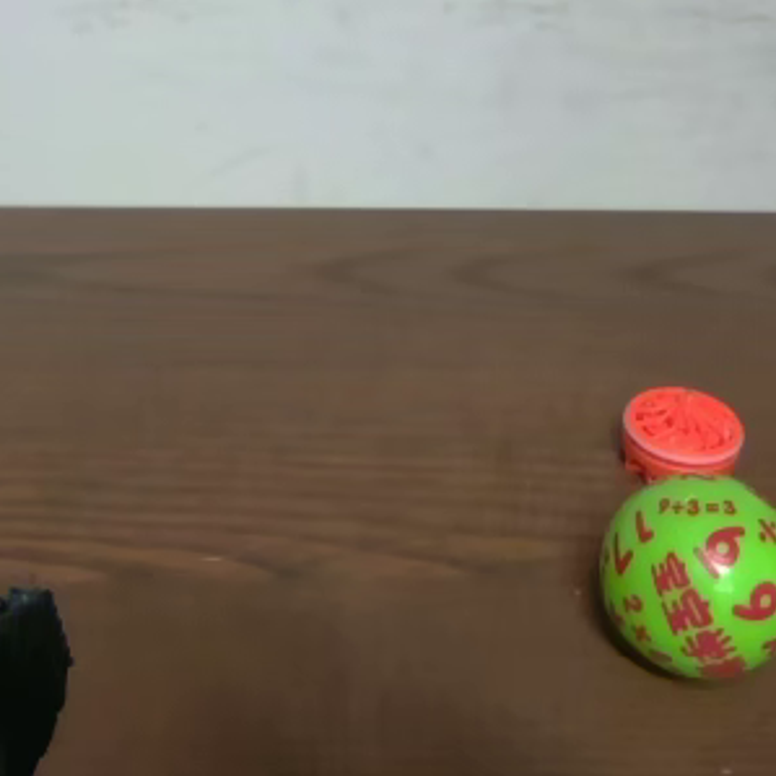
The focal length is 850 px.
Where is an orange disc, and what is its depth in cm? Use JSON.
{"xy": [683, 426], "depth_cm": 36.7}
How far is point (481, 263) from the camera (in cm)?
54.9
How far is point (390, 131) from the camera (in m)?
0.59
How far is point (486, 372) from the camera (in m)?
0.44
